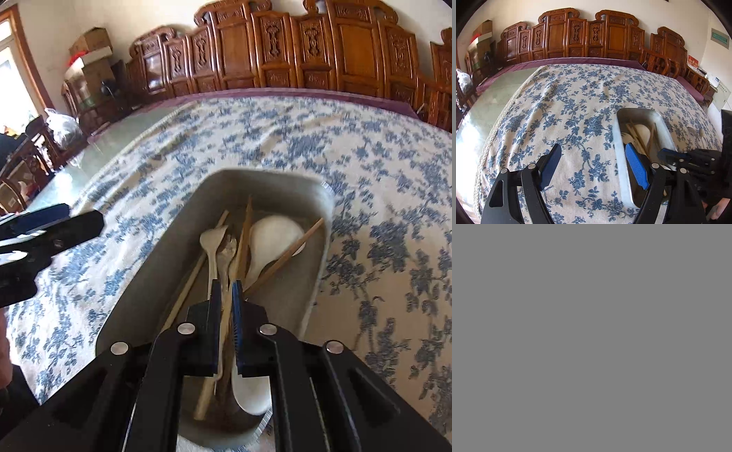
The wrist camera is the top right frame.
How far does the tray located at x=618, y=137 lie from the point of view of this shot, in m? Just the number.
0.197
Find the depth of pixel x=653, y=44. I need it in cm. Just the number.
95.9
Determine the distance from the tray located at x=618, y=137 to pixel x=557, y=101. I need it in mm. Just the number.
222
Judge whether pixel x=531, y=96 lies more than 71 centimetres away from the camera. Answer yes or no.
No
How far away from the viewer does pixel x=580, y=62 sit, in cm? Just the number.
90.9
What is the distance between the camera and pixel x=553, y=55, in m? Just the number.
1.054
